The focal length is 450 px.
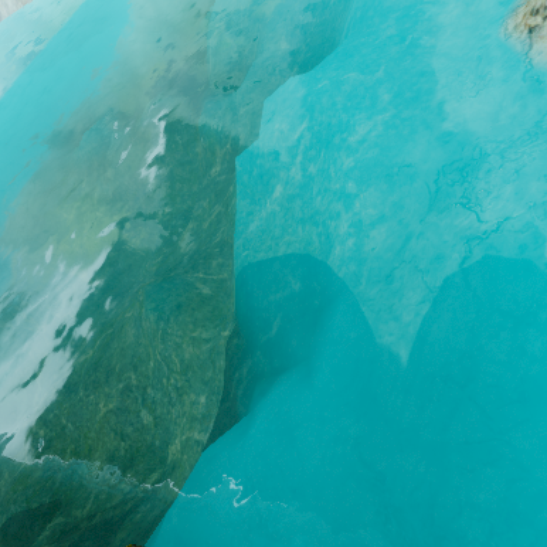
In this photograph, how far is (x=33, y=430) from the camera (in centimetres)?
1797

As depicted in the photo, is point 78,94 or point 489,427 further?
point 78,94

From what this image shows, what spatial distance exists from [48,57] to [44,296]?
1857 cm

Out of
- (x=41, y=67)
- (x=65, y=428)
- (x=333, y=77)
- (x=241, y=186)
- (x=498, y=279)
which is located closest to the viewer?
(x=498, y=279)

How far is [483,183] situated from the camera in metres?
6.34

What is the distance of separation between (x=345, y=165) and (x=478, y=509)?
19.3ft

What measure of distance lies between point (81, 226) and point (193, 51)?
11490 mm

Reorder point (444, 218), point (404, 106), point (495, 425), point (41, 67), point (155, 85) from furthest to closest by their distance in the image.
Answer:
point (41, 67)
point (155, 85)
point (404, 106)
point (444, 218)
point (495, 425)

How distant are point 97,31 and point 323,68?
25.3 metres

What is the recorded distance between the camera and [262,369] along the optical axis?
10421 mm

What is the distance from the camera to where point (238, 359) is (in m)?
11.8

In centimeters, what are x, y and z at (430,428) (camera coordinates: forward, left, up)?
(531, -191, -187)

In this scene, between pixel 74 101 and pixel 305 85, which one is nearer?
pixel 305 85

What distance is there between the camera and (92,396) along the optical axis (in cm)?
1661

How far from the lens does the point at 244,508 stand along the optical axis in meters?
6.27

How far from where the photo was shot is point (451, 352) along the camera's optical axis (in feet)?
18.4

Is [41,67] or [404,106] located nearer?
[404,106]

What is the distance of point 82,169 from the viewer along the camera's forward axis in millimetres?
24124

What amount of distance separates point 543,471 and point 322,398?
10.3ft

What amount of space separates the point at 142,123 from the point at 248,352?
16.5 metres

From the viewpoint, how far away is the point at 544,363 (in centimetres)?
462

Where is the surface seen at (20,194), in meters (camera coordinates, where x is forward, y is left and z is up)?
(25.14, 13.00, 4.12)

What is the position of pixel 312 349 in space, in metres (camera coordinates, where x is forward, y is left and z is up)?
(8.33, -0.76, -1.39)
